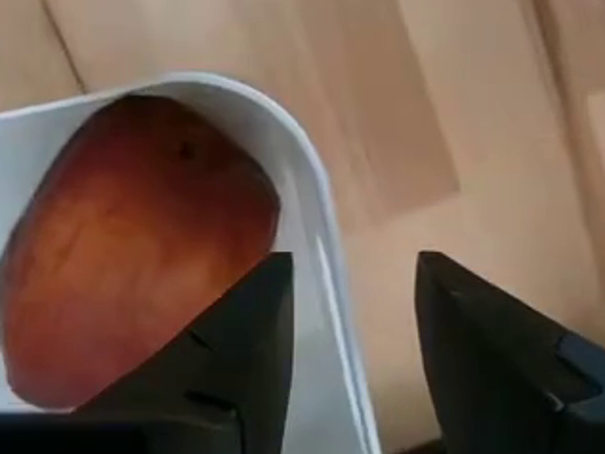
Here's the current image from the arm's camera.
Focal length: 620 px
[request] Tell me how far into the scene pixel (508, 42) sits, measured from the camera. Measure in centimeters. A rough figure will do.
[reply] 18 cm
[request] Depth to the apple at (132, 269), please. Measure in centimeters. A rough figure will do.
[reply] 15 cm
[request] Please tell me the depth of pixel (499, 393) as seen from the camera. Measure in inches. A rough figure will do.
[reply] 3 in
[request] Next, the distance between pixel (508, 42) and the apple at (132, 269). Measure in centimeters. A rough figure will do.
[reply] 12 cm
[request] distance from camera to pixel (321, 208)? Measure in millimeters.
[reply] 192 mm
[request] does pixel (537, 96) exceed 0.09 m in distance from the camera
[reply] Yep
